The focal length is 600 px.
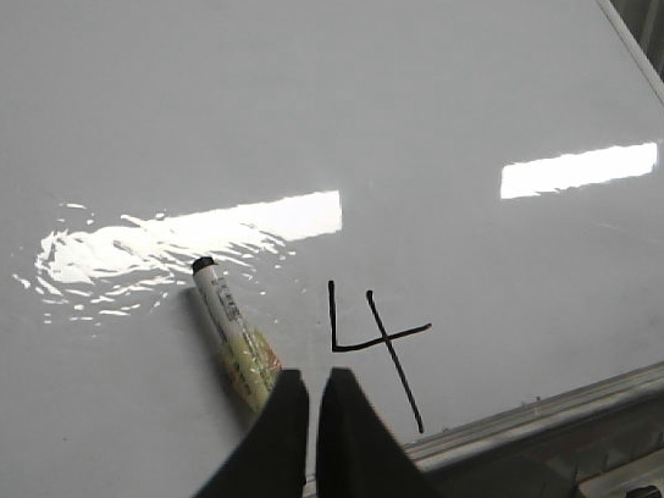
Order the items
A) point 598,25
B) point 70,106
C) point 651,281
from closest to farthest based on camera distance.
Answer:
point 70,106, point 651,281, point 598,25

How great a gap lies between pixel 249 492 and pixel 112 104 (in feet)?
1.130

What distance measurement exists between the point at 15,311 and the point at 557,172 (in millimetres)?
418

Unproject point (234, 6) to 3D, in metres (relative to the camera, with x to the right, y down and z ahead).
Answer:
(-0.071, -0.177, 0.438)

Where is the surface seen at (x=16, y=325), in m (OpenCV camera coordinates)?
(-0.159, 0.038, 0.302)

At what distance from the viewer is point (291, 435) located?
0.087 metres

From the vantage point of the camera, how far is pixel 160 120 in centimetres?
37.9

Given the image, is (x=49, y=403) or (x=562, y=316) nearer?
(x=49, y=403)

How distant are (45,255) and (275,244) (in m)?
0.131

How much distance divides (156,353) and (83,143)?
133mm

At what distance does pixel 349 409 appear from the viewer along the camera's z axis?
95 millimetres

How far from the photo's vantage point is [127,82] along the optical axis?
37.9 cm

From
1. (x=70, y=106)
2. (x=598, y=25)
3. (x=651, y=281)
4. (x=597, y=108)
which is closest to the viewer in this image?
(x=70, y=106)

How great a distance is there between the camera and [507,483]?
484 millimetres

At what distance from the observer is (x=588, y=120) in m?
0.558

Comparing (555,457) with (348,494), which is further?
(555,457)

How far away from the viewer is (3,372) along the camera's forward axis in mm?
291

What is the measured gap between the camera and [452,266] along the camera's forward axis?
0.426 meters

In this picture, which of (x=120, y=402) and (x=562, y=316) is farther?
(x=562, y=316)

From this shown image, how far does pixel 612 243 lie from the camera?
1.656 feet

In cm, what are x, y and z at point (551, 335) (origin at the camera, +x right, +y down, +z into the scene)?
(15.5, 6.1, 43.4)

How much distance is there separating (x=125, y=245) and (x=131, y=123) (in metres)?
0.082

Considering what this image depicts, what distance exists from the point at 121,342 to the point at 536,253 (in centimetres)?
30.7
